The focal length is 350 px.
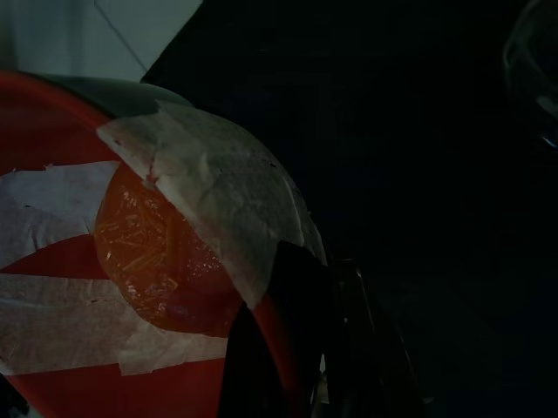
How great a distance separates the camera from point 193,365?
15.7 centimetres

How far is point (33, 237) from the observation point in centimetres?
14.8

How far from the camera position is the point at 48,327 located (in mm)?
152

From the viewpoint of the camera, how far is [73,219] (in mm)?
153

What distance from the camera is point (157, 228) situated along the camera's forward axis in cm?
13.6

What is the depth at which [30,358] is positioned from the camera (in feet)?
0.48

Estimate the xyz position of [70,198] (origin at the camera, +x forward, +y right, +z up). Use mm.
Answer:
(147, -89, 5)

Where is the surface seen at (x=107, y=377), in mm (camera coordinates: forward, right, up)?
(155, -77, -75)

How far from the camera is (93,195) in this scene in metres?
0.15

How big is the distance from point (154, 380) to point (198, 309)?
0.05 m

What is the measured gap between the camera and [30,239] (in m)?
0.15

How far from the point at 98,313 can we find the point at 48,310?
2.0 cm

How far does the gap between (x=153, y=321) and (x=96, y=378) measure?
0.149 ft

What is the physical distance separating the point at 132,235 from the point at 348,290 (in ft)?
0.32

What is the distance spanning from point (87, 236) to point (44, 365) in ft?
0.19

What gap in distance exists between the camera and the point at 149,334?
16.1cm

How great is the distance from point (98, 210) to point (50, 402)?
82 millimetres

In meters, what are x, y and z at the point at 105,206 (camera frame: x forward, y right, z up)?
(0.138, -0.070, 0.001)
